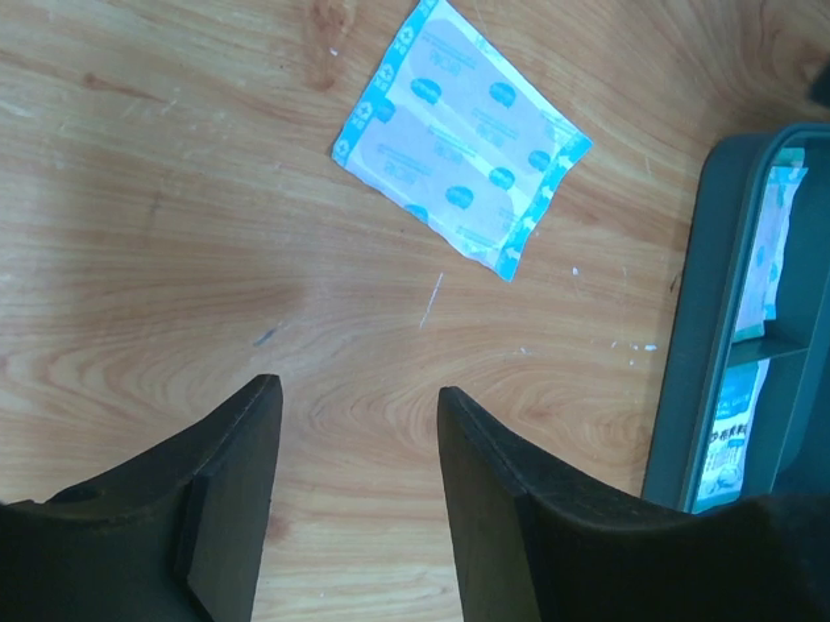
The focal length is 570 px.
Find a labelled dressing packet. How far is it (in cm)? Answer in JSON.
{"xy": [459, 144], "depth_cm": 19.8}
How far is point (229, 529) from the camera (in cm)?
9.1
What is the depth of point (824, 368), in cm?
34.7
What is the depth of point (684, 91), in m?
0.238
